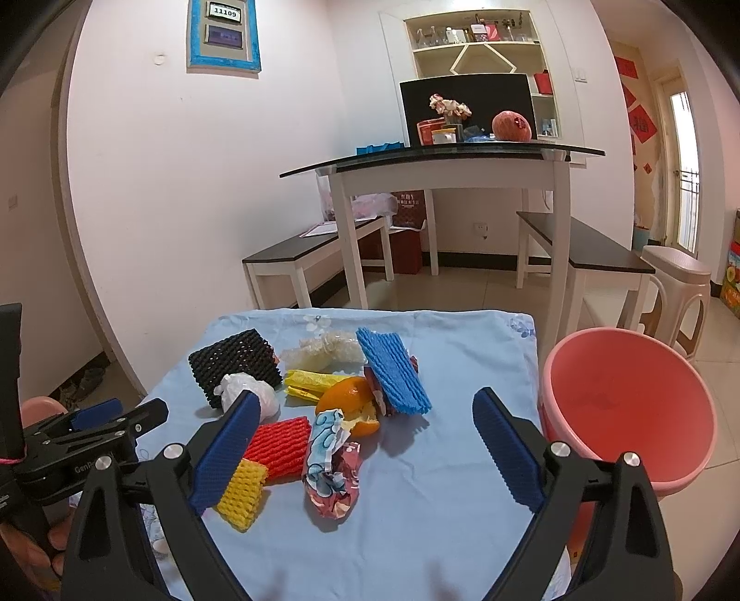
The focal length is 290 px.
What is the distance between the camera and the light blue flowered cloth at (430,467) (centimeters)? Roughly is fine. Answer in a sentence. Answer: The camera is separated from the light blue flowered cloth at (430,467) by 21 centimeters.
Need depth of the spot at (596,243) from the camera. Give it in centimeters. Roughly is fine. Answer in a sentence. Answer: The spot at (596,243) lies at roughly 74 centimeters from the camera.
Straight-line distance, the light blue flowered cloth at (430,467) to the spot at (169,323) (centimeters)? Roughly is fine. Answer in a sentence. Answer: The distance from the light blue flowered cloth at (430,467) to the spot at (169,323) is 101 centimeters.
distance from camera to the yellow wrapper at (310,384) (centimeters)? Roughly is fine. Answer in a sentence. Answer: In this image, the depth of the yellow wrapper at (310,384) is roughly 30 centimeters.
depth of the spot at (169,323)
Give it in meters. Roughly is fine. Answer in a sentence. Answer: The spot at (169,323) appears at a camera distance of 0.85 meters.
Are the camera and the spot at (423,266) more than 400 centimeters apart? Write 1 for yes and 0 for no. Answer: 0
